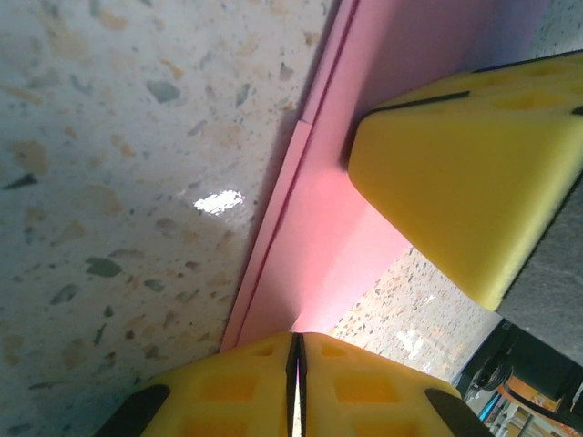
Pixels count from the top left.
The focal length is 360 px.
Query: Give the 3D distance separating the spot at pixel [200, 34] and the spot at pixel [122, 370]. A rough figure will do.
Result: Somewhere around 6 centimeters.
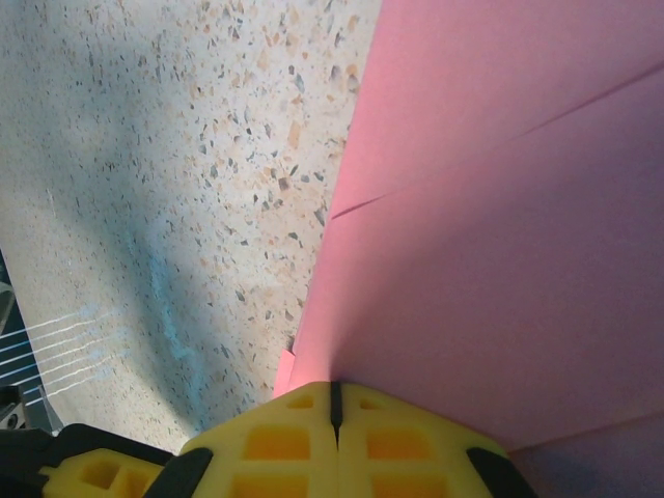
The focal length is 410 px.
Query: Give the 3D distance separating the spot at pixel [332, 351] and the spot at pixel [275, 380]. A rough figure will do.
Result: Somewhere around 3 centimeters.
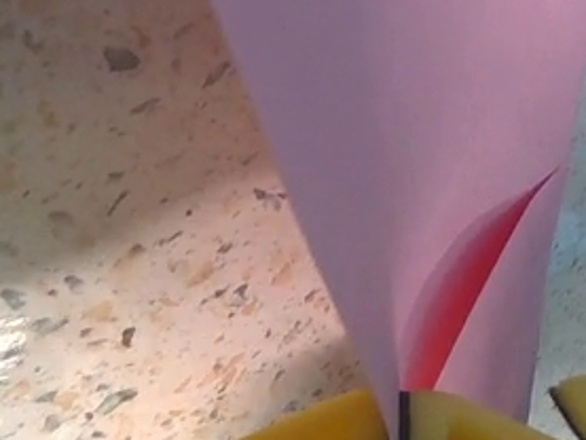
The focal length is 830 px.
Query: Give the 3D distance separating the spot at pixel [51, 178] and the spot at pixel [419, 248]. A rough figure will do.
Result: Somewhere around 6 centimeters.
